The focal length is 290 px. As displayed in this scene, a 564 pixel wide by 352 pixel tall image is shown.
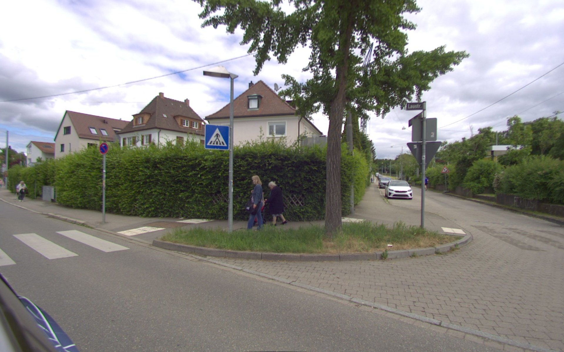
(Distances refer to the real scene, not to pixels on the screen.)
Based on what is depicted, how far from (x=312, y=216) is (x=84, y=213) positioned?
10.5 meters

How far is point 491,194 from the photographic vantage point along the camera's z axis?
847 inches

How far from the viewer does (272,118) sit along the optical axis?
2765 centimetres

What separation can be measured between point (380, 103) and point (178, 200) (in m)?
7.91

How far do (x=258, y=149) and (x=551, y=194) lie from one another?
1481 cm

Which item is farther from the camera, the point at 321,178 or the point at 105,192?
the point at 105,192

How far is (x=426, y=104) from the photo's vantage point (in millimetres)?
7637

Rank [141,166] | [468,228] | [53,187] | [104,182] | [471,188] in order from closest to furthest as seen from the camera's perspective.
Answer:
[468,228], [141,166], [104,182], [53,187], [471,188]

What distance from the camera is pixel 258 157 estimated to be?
1024cm

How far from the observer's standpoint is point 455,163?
33682 millimetres

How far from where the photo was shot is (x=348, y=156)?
1162 centimetres

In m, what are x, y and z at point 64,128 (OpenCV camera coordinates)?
(-37.30, -7.99, 51.31)

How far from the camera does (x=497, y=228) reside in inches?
397

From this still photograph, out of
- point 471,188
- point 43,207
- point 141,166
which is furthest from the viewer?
point 471,188

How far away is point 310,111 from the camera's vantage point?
10.3 metres

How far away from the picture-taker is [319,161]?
406 inches

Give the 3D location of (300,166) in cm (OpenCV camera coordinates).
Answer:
(78, -29, 1024)

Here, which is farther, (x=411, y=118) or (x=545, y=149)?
(x=545, y=149)

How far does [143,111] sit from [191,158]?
34833mm

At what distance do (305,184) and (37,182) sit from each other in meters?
23.5

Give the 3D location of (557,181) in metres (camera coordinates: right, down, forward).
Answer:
(13.20, 0.29, 13.81)

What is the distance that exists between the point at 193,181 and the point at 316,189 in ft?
14.9

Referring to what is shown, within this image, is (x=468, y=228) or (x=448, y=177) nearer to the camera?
(x=468, y=228)
